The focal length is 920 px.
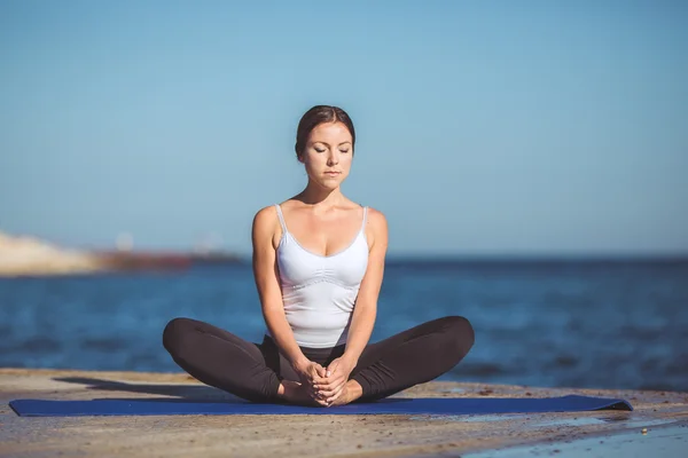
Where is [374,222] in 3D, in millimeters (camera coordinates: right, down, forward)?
(134, -28, 4055)

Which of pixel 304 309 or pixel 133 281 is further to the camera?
pixel 133 281

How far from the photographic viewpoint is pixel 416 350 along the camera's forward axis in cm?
393

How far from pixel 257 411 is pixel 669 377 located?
305 inches

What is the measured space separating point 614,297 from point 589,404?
86.1ft

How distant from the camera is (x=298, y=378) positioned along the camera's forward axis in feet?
12.8

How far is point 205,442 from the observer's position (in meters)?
3.02

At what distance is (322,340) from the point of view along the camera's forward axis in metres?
3.96

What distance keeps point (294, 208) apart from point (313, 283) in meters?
0.35

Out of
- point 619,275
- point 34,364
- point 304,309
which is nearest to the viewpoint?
point 304,309

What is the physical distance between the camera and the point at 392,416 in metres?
3.67

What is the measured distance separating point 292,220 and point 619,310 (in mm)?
19563

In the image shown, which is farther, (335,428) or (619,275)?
(619,275)

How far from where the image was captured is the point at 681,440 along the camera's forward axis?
10.6 ft

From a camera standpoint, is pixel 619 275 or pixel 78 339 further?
pixel 619 275

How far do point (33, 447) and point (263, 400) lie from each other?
1.16m

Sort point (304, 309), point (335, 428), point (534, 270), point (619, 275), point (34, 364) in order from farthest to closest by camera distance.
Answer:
1. point (534, 270)
2. point (619, 275)
3. point (34, 364)
4. point (304, 309)
5. point (335, 428)

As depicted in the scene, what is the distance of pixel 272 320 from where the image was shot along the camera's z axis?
150 inches

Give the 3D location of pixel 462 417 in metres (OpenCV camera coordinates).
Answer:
(0.47, 0.75, 3.68)

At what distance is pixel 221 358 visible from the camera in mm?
3811

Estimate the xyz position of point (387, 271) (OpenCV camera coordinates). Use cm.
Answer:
(352, 352, 7544)

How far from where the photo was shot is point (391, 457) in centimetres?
281

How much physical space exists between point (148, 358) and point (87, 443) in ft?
30.1
